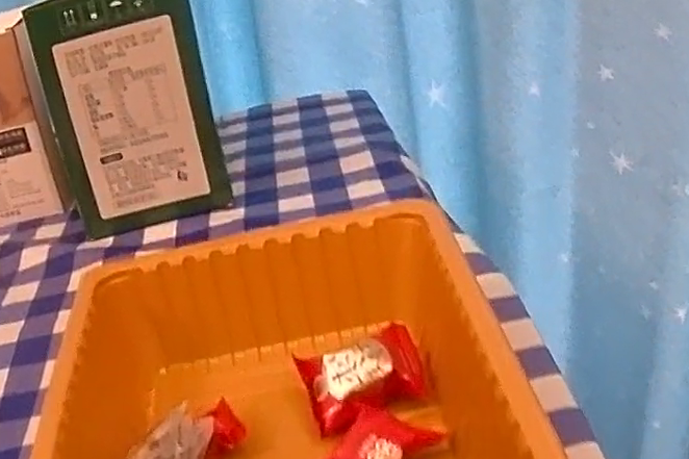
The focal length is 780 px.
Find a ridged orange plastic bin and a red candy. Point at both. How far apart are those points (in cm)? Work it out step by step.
Ridged orange plastic bin: pixel (199, 323), depth: about 44.5 cm
Red candy: pixel (378, 370), depth: about 38.4 cm
Gap in the image plane: about 10.8 cm
Depth gap = 44.5 - 38.4 = 6.1 cm
Total distance = sqrt(gap in the image plane^2 + depth gap^2) = sqrt(10.8^2 + 6.1^2) = 12.4 cm
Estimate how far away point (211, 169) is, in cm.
59.2
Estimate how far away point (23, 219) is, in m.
0.655
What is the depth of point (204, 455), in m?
0.376
